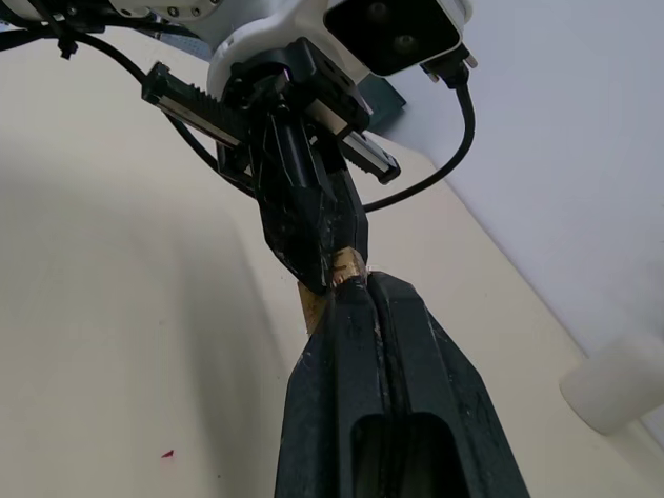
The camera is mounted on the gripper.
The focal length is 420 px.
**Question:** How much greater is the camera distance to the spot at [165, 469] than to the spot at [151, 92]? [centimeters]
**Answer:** 6.3

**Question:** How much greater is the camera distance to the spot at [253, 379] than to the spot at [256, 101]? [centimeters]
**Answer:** 10.3

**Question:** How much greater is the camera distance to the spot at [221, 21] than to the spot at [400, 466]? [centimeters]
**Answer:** 11.0

